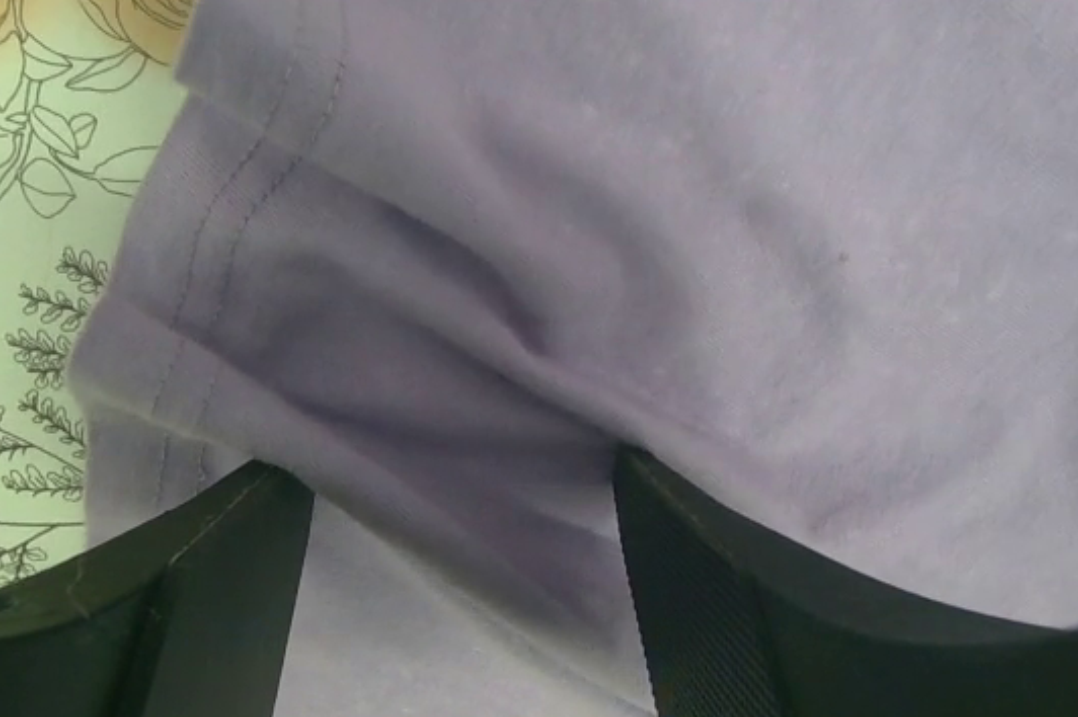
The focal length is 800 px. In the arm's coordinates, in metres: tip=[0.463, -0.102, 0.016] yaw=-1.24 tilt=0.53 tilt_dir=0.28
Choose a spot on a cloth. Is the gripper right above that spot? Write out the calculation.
Cloth: at (726, 175)
Spot straight below the gripper: (457, 461)
Offset right in the image ≈ 0.044 m
Offset up in the image ≈ 0.052 m
Image right, in the arm's axes = (cos(yaw), sin(yaw)) = (cos(-1.24), sin(-1.24)) = (0.325, -0.946)
Image up, in the arm's axes = (-sin(yaw), cos(yaw)) = (0.946, 0.325)
Move = offset right × image right + offset up × image up = 0.044 × (0.325, -0.946) + 0.052 × (0.946, 0.325) = (0.063, -0.025) m
New position = tip + move = (0.463, -0.102) + (0.063, -0.025) = (0.526, -0.127) m
Distance to move = √(0.063² + (-0.025)²) = 0.068 m
Lined up (within 0.02 m)? 0.068 ≥ 0.02, so no
